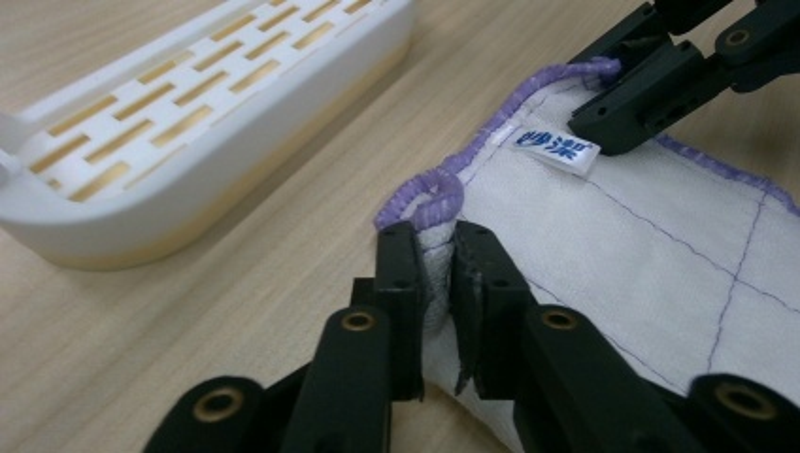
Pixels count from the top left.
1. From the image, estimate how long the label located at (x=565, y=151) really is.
27 millimetres
